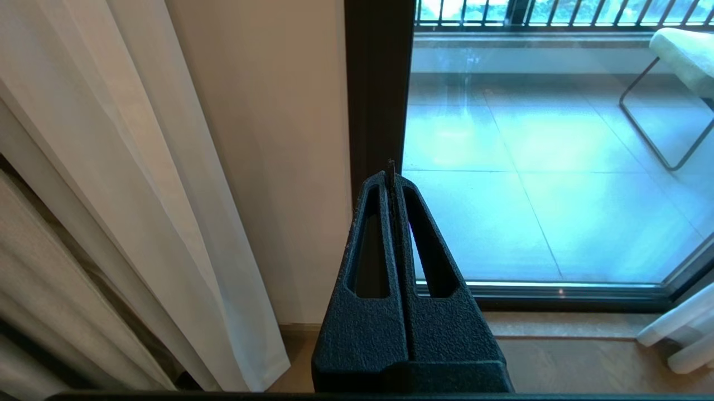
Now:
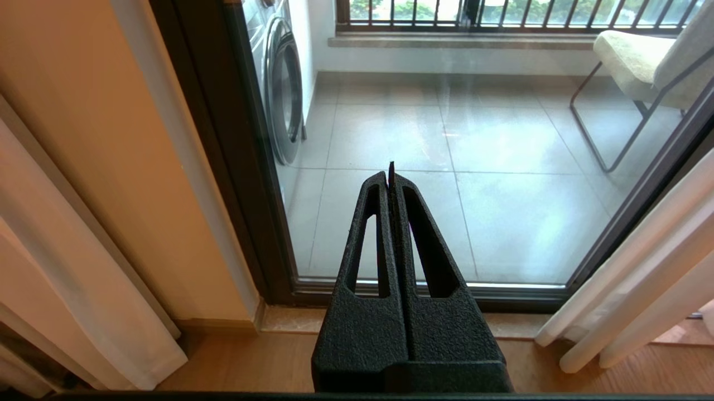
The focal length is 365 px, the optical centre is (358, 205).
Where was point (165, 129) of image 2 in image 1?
[336, 135]
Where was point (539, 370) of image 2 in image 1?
[645, 370]
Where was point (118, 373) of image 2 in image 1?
[244, 380]
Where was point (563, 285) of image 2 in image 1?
[655, 284]
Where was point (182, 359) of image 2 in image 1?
[287, 364]
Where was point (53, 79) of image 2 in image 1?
[241, 87]
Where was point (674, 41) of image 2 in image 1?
out of view
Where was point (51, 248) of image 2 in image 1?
[214, 258]
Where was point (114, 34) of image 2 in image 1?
[322, 40]
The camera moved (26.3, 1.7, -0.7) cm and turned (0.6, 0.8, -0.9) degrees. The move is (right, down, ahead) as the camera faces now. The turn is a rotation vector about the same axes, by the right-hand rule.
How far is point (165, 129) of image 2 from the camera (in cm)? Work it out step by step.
In image 1: (336, 135)
Lens distortion: small
Corrected for the turn = (336, 135) rotated by (-0.6, -0.8, 0.9) degrees = (332, 139)
Shift in x = 332 - 165 = 167 px
Pixels from centre = 332 - 358 = -26 px
Depth = (focal length * move right - pixels from centre * move ahead) / shift = (365 * 26.3 - (-26) * (-0.7)) / 167 = (9599.5 - 18.2) / 167 = 9581.3 / 167 = 57.4 cm
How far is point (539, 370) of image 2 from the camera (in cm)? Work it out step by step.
In image 1: (645, 370)
Lens distortion: small
Corrected for the turn = (645, 370) rotated by (-0.6, -0.8, 0.9) degrees = (636, 377)
Shift in x = 636 - 539 = 97 px
Pixels from centre = 636 - 358 = 278 px
Depth = (focal length * move right - pixels from centre * move ahead) / shift = (365 * 26.3 - 278 * (-0.7)) / 97 = (9599.5 - (-194.6)) / 97 = 9794.1 / 97 = 101.0 cm
